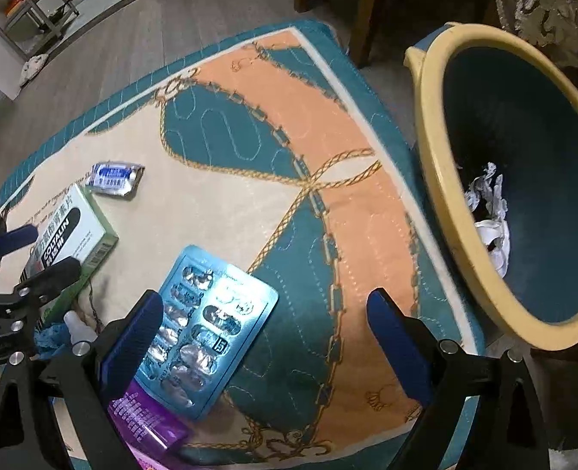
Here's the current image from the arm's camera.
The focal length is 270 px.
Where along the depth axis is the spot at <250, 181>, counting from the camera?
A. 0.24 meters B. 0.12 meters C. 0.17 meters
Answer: C
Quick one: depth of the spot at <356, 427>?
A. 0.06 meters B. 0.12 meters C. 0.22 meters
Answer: B
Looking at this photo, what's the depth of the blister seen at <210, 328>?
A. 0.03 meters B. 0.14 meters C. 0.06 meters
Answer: B
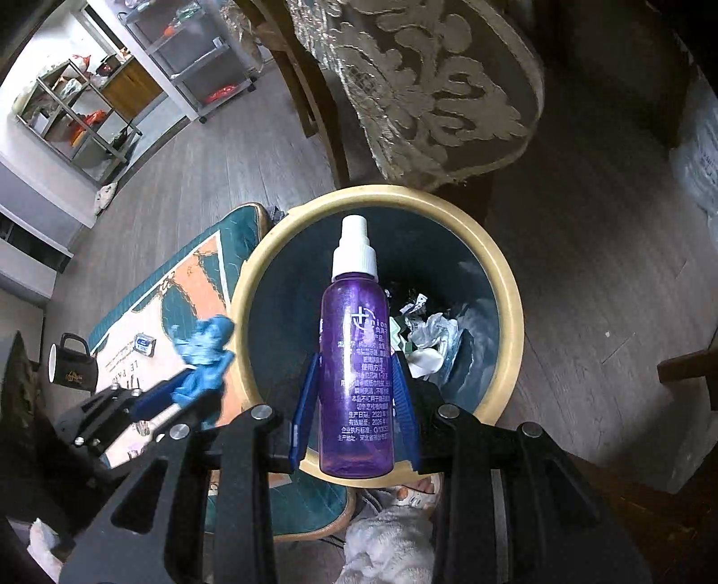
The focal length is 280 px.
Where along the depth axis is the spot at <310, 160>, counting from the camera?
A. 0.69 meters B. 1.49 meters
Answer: A
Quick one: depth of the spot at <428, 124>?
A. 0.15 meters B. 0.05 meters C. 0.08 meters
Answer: A
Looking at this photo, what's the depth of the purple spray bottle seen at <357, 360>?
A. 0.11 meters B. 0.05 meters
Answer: A
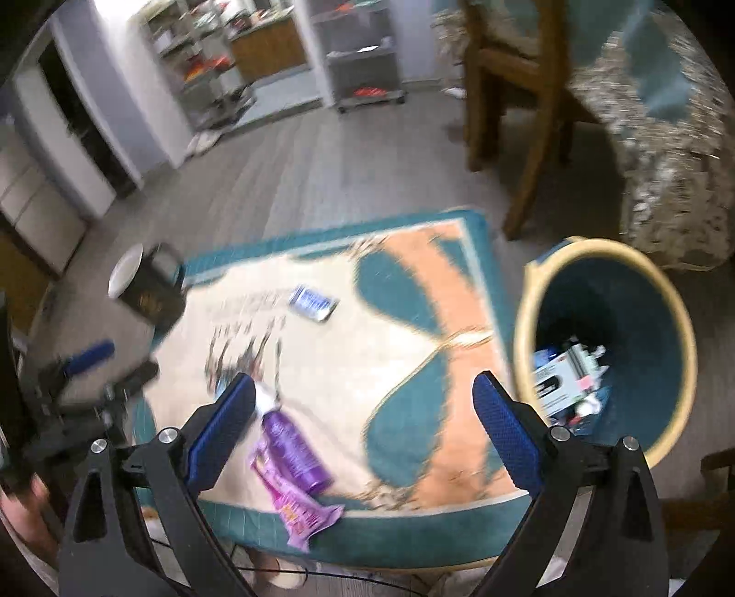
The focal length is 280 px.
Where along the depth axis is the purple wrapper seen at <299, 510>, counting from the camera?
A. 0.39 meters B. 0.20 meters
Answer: B
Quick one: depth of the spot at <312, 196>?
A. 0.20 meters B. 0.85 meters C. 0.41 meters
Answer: B
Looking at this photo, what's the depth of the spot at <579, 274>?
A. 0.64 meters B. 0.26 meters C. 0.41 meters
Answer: B
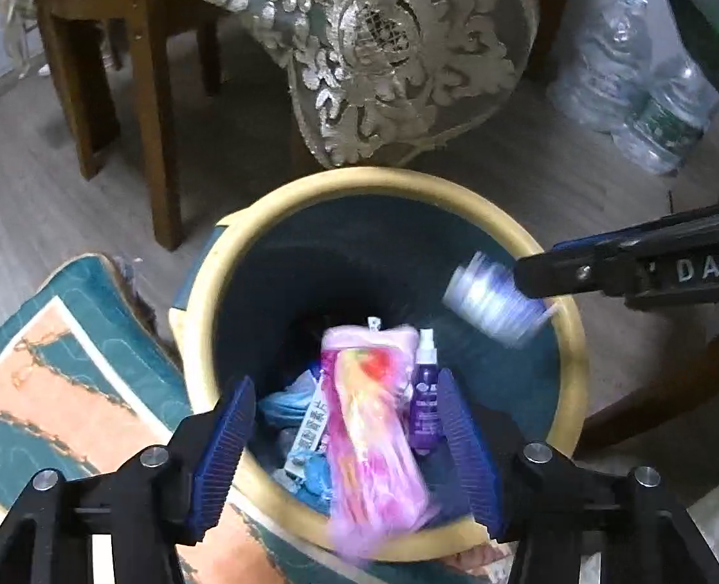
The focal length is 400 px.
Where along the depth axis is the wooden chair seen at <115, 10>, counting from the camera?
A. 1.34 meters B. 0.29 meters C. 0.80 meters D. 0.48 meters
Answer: B
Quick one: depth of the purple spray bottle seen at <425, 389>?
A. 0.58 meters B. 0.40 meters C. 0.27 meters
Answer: B
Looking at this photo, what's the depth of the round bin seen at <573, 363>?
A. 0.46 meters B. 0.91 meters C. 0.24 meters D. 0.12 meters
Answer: C
